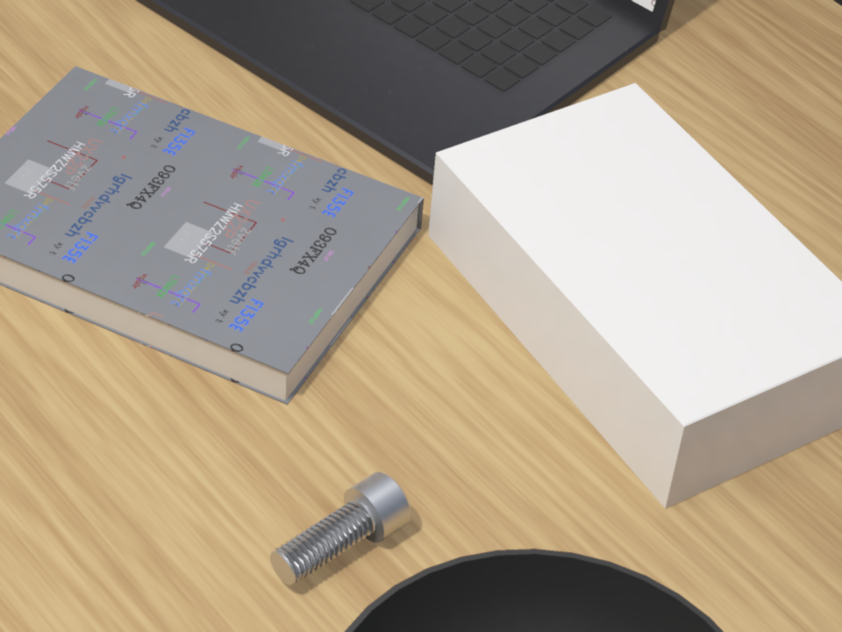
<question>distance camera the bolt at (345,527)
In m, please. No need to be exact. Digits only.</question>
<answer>1.01</answer>
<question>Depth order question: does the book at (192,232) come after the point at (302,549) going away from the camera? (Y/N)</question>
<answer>Y</answer>
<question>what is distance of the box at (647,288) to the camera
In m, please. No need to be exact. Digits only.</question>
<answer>1.09</answer>
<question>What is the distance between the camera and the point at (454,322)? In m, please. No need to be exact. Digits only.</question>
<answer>1.16</answer>
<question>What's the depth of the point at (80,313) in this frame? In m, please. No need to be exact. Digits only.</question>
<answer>1.14</answer>
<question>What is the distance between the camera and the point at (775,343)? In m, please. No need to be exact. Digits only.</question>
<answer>1.07</answer>
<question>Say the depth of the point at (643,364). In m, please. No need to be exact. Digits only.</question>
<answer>1.05</answer>
